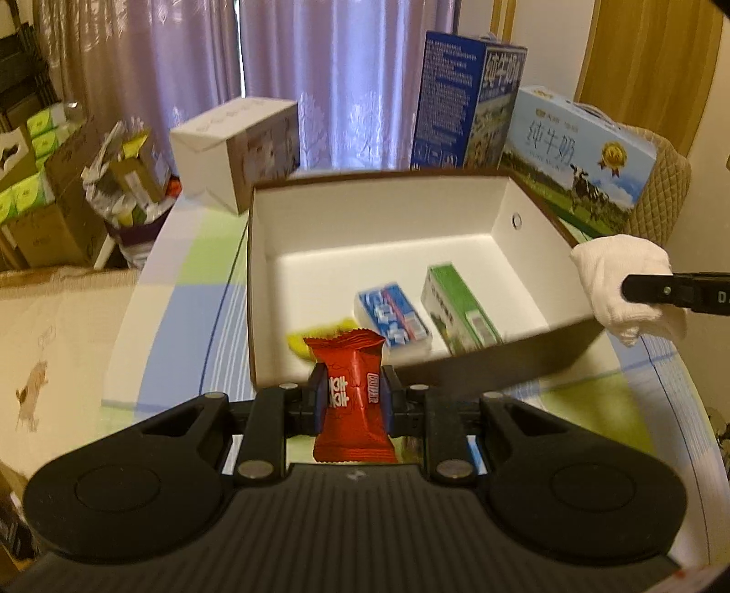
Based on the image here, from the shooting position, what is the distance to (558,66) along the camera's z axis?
537mm

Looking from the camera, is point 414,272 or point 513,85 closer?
point 414,272

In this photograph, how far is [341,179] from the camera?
1.250 feet

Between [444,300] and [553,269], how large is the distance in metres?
0.154

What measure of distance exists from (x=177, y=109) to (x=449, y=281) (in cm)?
143.9

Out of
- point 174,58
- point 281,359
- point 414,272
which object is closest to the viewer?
point 281,359

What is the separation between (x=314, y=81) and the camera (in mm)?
1202

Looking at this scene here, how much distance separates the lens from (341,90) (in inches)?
48.93

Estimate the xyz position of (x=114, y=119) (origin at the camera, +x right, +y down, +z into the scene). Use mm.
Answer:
(-1113, -786, 1127)

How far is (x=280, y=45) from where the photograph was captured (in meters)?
1.080

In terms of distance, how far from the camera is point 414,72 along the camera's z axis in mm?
1187

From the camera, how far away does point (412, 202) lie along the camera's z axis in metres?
0.424

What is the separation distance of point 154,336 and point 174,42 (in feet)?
4.340

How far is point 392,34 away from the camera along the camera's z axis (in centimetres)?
105.7

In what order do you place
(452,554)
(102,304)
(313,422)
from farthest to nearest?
(102,304) → (313,422) → (452,554)

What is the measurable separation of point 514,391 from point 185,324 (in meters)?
0.383

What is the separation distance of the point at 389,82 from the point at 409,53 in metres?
0.156

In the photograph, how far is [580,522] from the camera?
3.8 centimetres

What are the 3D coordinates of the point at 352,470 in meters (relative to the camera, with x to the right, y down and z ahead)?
(-0.001, 0.036, 0.061)

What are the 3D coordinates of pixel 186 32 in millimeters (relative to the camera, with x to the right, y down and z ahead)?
(-680, -1033, 943)

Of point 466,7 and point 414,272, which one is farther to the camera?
point 466,7

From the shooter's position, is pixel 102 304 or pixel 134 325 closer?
pixel 134 325

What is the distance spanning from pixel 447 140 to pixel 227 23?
1.095 meters
